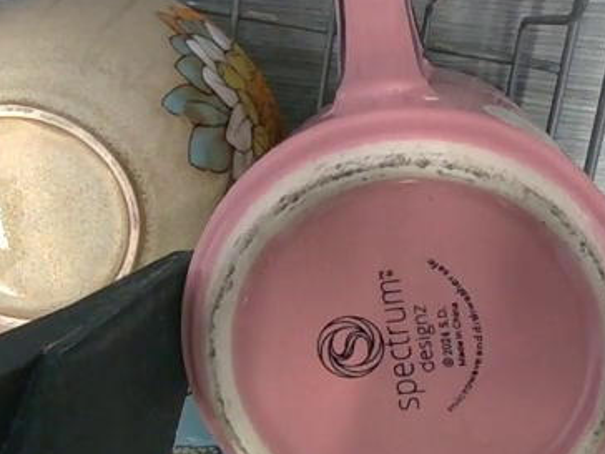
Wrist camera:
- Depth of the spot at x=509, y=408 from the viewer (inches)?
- Around 5.0in
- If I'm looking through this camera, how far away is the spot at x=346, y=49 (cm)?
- Around 14.3cm
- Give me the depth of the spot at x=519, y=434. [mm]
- Around 127mm
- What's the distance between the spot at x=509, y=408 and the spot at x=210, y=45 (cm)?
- Around 13.4cm
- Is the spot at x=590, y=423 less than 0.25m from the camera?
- Yes
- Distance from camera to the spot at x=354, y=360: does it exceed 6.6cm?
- Yes
